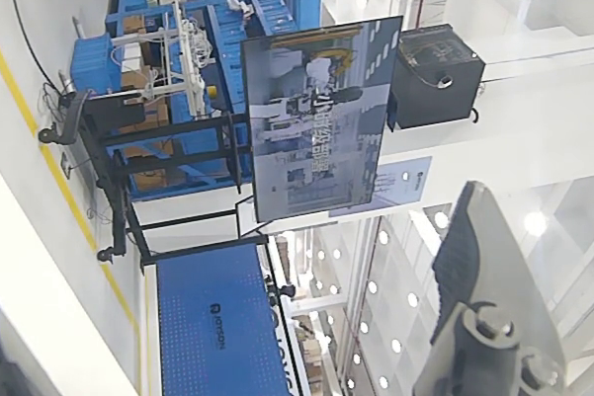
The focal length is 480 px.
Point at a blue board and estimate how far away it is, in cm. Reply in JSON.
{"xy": [217, 345], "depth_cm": 367.5}
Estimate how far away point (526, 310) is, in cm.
9.1
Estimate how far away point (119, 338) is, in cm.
310.6
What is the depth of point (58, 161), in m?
2.507
